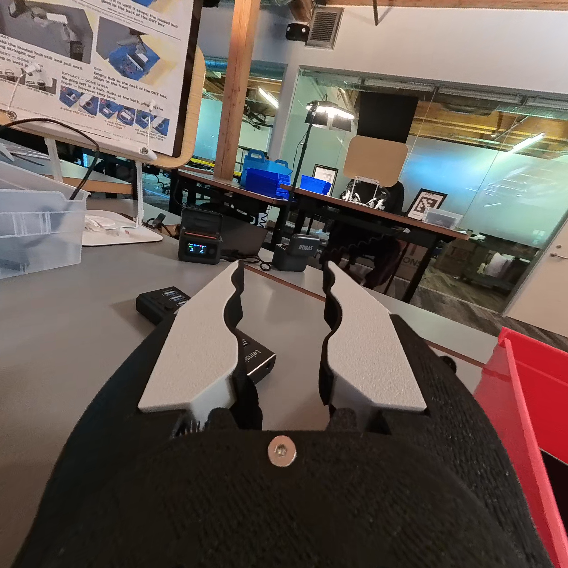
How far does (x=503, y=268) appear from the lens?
126.02 inches

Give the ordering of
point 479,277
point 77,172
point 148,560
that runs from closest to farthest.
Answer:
point 148,560 < point 77,172 < point 479,277

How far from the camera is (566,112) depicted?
2.60m

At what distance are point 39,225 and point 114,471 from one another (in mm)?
358

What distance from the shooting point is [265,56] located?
352.2cm

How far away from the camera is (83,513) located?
0.147 ft

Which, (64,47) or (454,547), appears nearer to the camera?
(454,547)

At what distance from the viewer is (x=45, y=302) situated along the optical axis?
0.846 feet

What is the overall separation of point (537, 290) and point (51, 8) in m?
4.47

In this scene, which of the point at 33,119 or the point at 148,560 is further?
the point at 33,119

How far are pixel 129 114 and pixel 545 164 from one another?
4.13m

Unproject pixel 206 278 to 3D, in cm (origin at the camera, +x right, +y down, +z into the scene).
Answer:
(-13.2, -0.9, 40.9)

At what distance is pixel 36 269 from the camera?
11.91 inches

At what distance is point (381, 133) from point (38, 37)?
1.43 meters

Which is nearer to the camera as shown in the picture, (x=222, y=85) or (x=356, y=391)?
(x=356, y=391)

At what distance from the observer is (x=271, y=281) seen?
0.47 m

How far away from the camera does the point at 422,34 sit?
9.205 ft

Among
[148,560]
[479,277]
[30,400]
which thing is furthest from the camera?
[479,277]

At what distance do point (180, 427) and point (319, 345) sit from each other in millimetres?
268

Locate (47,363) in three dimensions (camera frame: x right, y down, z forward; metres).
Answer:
(-0.191, 0.065, 0.195)

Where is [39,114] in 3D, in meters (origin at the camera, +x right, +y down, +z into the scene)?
(-0.405, -0.280, 0.400)

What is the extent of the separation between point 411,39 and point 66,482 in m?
4.34

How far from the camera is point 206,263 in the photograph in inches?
18.18
